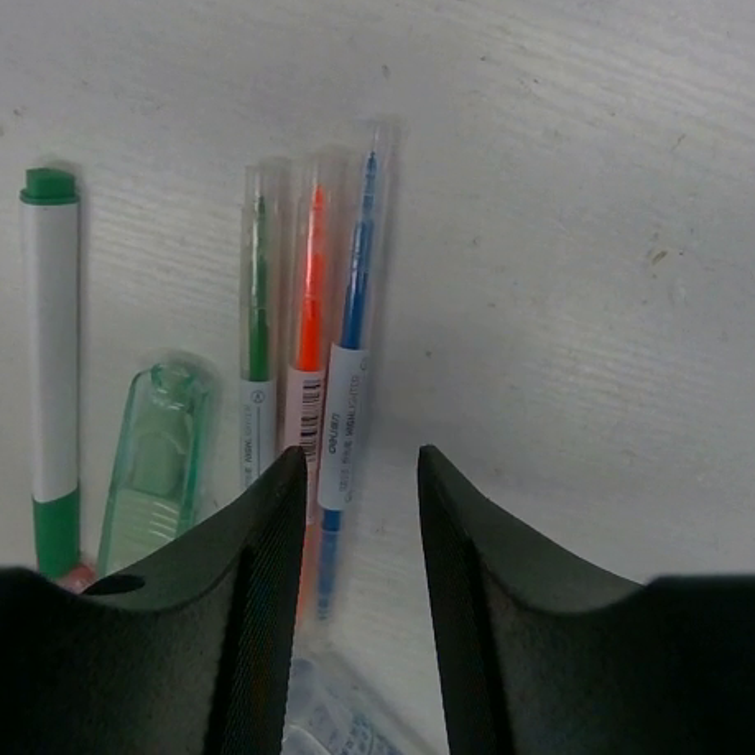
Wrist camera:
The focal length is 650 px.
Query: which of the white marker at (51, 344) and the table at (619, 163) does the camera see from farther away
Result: The white marker
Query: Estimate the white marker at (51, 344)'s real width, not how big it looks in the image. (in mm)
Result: Roughly 12 mm
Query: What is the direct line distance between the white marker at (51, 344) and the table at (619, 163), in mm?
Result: Roughly 148 mm
